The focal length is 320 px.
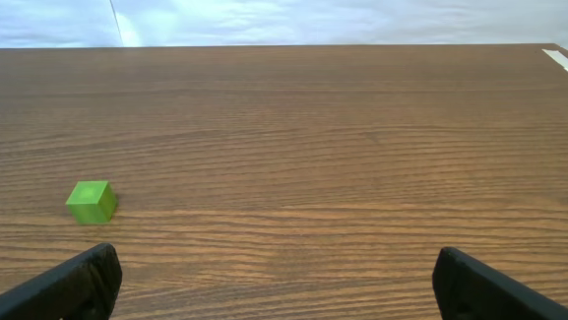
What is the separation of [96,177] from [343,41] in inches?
18.47

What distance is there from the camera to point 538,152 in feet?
1.197

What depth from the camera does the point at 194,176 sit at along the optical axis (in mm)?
320

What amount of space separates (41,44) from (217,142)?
1.464ft

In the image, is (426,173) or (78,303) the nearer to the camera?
(78,303)

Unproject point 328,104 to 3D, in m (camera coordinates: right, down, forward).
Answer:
(0.058, -0.073, 0.431)

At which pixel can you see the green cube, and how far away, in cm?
[91,201], 26.2 cm

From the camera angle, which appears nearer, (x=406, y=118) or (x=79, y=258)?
(x=79, y=258)

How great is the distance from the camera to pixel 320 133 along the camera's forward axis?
38.1 cm

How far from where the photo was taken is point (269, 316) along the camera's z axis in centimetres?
21.7

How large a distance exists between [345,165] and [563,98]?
35.9 cm

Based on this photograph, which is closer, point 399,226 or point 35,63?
point 399,226

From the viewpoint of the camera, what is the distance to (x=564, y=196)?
1.028 ft

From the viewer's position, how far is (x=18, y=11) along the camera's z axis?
0.523 m

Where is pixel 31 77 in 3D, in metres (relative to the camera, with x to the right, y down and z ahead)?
(-0.381, -0.125, 0.474)

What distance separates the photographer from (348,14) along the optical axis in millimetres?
564

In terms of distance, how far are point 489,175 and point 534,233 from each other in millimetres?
72

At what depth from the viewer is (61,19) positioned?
0.535 metres
